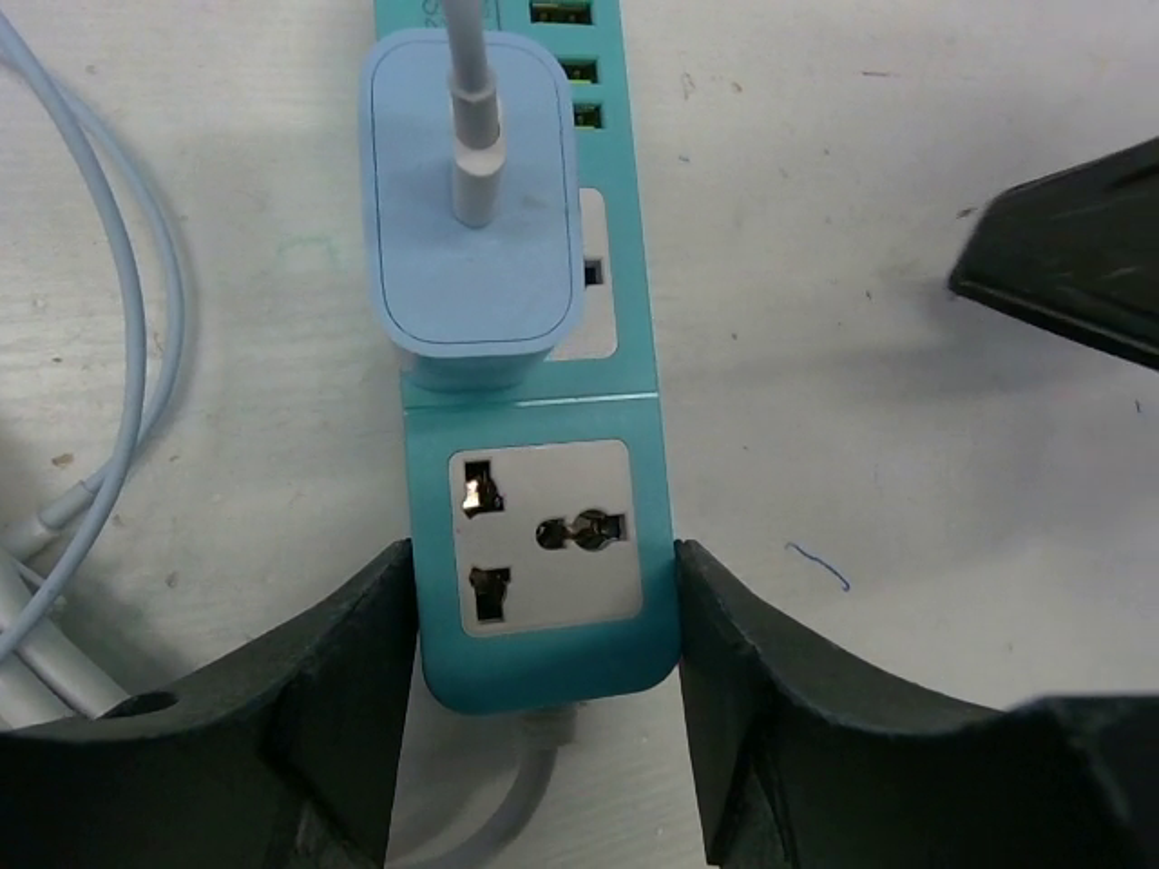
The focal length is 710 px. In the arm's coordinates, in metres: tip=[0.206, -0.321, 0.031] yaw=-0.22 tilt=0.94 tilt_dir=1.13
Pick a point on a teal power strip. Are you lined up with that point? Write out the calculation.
Teal power strip: at (545, 525)
Going straight down, the gripper lands at: (552, 556)
Error right in the image ≈ -0.006 m
Error up in the image ≈ 0.008 m
Image right, in the arm's axes = (cos(yaw), sin(yaw)) = (cos(-0.22), sin(-0.22)) = (0.976, -0.218)
Image up, in the arm's axes = (-sin(yaw), cos(yaw)) = (0.218, 0.976)
Move = error right × image right + error up × image up = -0.006 × (0.976, -0.218) + 0.008 × (0.218, 0.976) = (-0.004, 0.009) m
New position = tip + move = (0.206, -0.321) + (-0.004, 0.009) = (0.202, -0.312) m
Distance to move = √((-0.004)² + 0.009²) = 0.010 m
Lined up (within 0.02 m)? 0.010 < 0.02, so yes
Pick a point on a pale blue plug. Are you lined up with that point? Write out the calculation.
Pale blue plug: at (475, 281)
Going straight down, the gripper lands at: (552, 556)
Error right in the image ≈ -0.023 m
Error up in the image ≈ 0.043 m
Image right, in the arm's axes = (cos(yaw), sin(yaw)) = (cos(-0.22), sin(-0.22)) = (0.976, -0.218)
Image up, in the arm's axes = (-sin(yaw), cos(yaw)) = (0.218, 0.976)
Move = error right × image right + error up × image up = -0.023 × (0.976, -0.218) + 0.043 × (0.218, 0.976) = (-0.013, 0.047) m
New position = tip + move = (0.206, -0.321) + (-0.013, 0.047) = (0.193, -0.274) m
Distance to move = √((-0.013)² + 0.047²) = 0.049 m
Lined up (within 0.02 m)? 0.049 ≥ 0.02, so no
